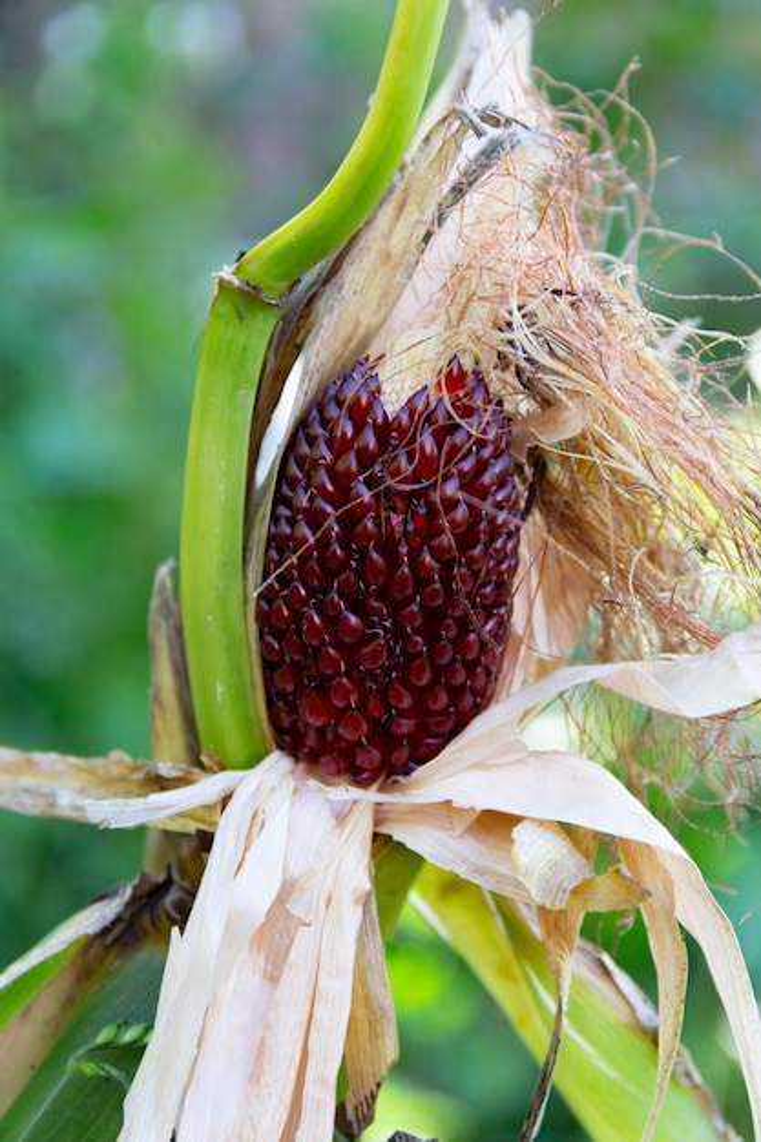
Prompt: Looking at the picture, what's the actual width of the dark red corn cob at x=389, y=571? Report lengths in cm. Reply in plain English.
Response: Probably around 3 cm.

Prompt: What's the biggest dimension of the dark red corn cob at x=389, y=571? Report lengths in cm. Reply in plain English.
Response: Around 6 cm long.

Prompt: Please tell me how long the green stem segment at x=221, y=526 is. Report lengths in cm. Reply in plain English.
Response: Maybe 6 cm.

